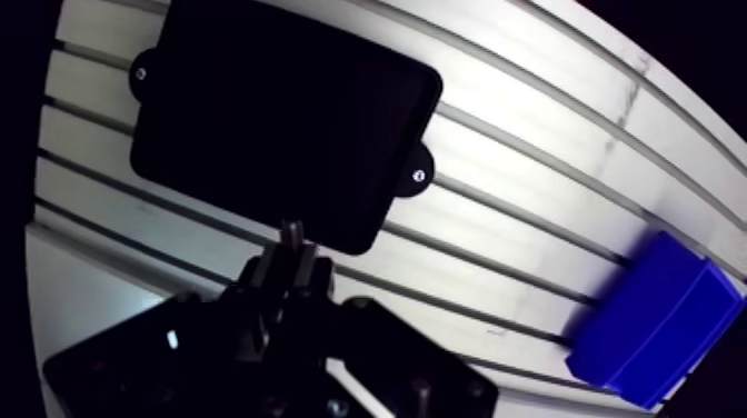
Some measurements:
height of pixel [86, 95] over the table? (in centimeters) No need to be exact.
Its height is 0 centimeters.
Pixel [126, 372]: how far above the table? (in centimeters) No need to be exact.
Its height is 23 centimeters.
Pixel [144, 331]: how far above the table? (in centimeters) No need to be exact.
It's 21 centimeters up.
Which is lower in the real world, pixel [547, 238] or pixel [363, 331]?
Pixel [547, 238] is lower.
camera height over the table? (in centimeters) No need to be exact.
It's 30 centimeters up.
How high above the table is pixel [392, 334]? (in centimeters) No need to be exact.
It's 21 centimeters up.
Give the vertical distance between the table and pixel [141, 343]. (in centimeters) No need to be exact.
Its height is 22 centimeters.
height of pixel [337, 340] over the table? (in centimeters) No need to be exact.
Its height is 20 centimeters.
